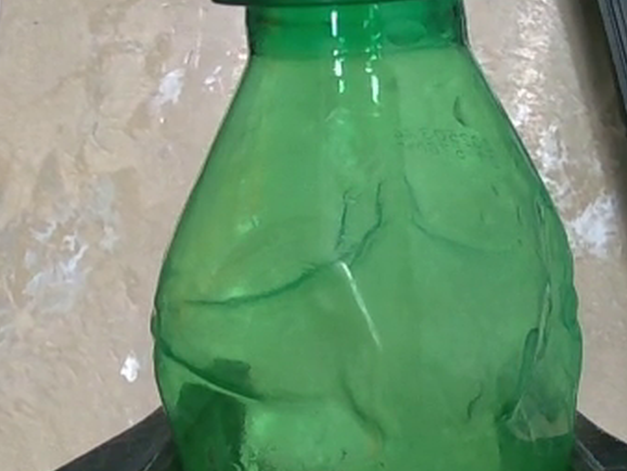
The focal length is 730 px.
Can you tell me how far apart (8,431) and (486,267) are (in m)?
0.249

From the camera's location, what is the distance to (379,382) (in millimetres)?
78

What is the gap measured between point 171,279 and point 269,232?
0.017m

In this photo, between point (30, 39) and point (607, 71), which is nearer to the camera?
point (607, 71)

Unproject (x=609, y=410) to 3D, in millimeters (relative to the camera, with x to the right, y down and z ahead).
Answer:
(109, 64, 255)

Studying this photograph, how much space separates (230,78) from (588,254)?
0.152 meters

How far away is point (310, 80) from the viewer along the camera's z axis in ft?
0.258

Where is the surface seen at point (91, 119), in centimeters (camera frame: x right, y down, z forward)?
(-8.5, -4.4, 29.4)

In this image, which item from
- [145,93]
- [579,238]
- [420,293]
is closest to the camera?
[420,293]

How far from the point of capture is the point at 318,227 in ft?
0.259

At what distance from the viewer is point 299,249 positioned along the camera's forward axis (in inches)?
3.14

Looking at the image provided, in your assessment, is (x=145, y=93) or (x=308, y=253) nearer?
(x=308, y=253)

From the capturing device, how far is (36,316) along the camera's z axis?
28.5 centimetres

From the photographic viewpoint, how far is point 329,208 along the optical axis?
0.259 ft

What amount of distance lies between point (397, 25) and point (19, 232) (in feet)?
0.808

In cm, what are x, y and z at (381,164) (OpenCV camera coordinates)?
(0.7, -0.8, 7.8)

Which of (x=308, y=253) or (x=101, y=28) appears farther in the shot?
(x=101, y=28)

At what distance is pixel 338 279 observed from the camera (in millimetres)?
78

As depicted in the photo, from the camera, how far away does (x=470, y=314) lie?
0.263 feet

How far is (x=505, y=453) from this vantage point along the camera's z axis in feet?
0.277

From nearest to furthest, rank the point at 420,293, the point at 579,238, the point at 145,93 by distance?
the point at 420,293, the point at 579,238, the point at 145,93

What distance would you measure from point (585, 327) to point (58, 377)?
0.650 ft

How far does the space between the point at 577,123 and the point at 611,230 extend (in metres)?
0.043
